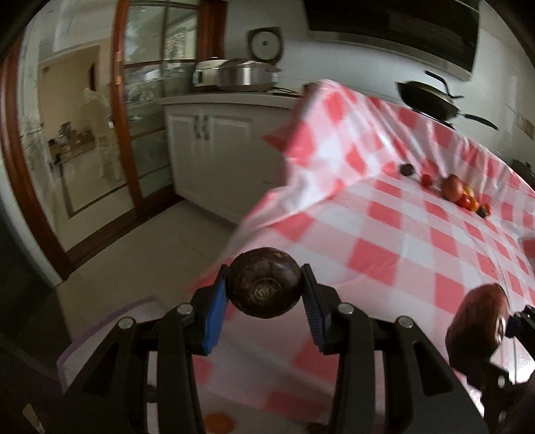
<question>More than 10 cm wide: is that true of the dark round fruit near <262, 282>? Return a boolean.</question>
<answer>False</answer>
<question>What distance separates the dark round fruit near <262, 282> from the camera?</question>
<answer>About 10.0 cm</answer>
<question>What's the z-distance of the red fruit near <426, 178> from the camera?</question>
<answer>About 39.5 cm</answer>
